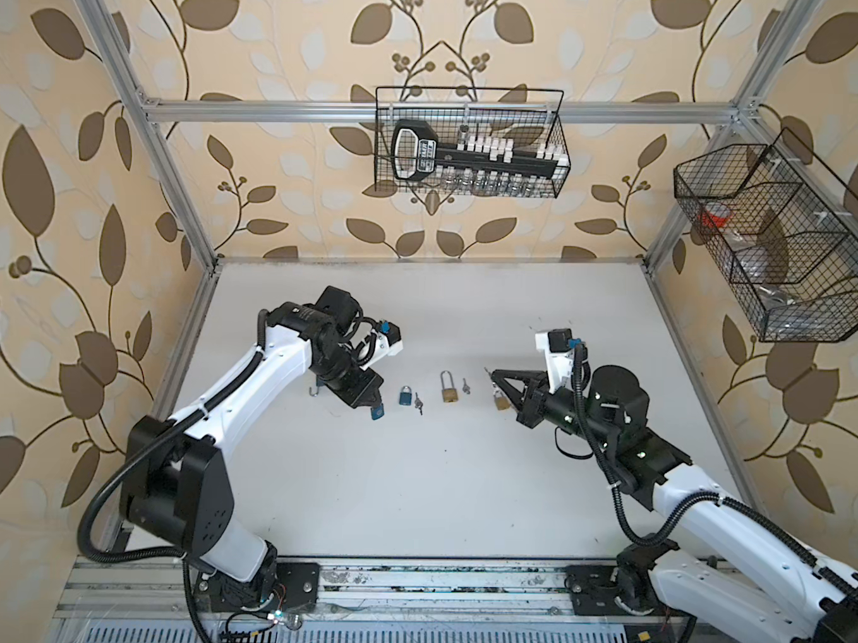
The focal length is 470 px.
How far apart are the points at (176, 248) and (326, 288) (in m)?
0.637
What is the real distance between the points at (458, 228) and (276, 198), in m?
0.456
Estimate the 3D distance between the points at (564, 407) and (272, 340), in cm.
41.9
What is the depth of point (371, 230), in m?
1.194
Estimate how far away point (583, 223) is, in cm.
116.4
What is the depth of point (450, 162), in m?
0.874
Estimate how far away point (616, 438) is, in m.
0.601
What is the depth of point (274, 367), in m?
0.536
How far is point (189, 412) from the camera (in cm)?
47.2
